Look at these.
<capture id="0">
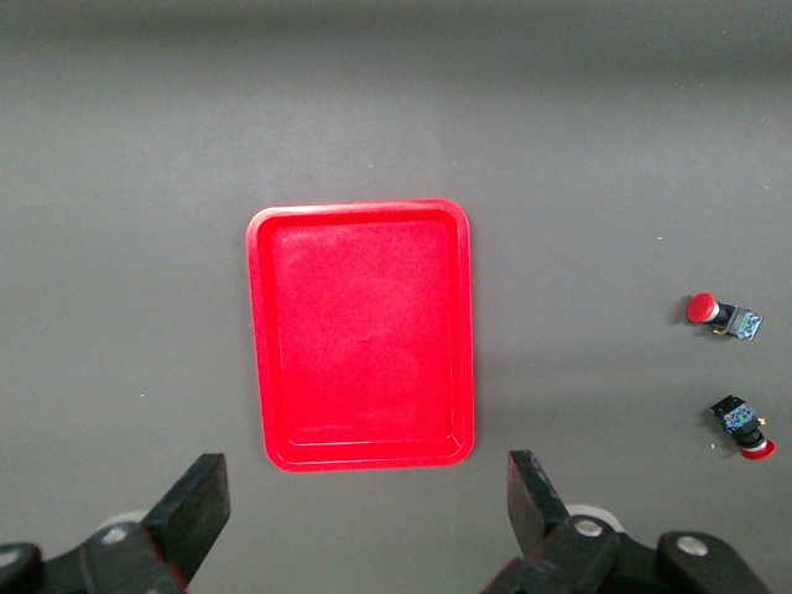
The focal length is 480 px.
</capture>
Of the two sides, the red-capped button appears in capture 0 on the right.
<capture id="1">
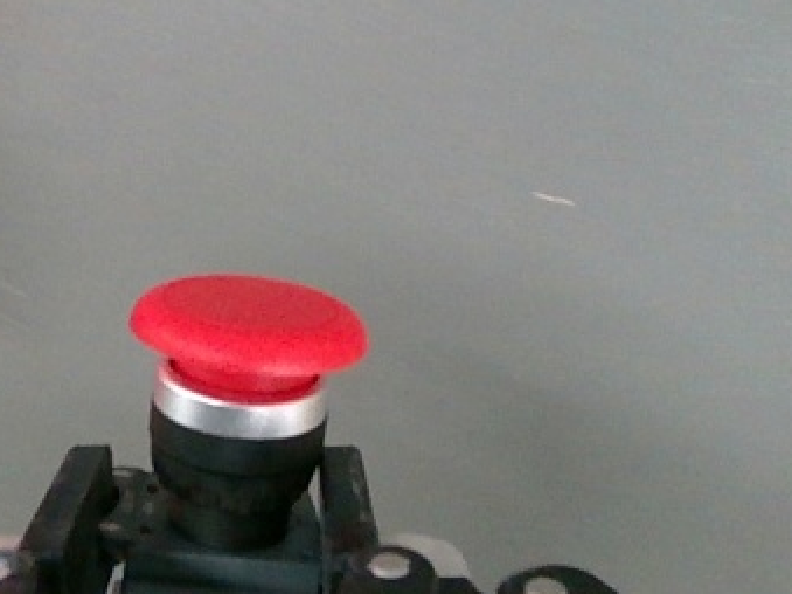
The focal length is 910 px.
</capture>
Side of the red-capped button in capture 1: left.
